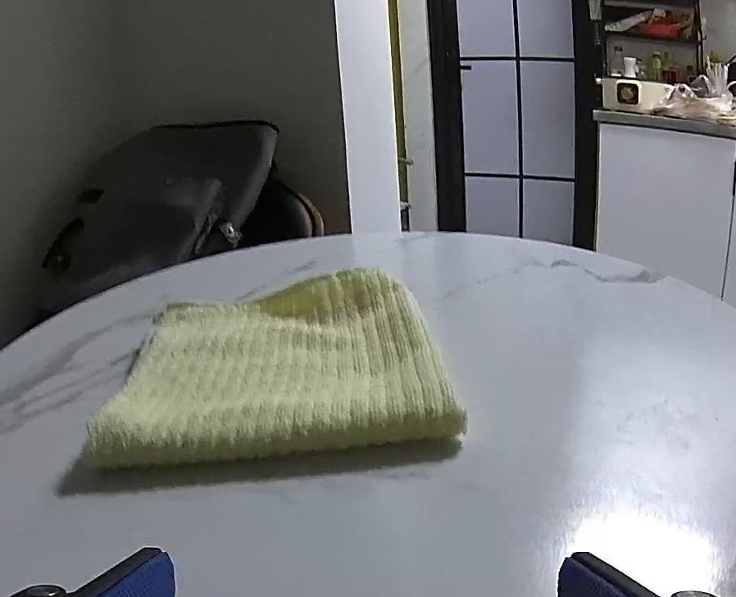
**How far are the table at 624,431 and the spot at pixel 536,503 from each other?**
7.6 centimetres

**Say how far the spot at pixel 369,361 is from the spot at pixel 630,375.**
14.9 centimetres

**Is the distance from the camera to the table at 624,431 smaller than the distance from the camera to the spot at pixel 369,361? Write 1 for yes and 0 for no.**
1

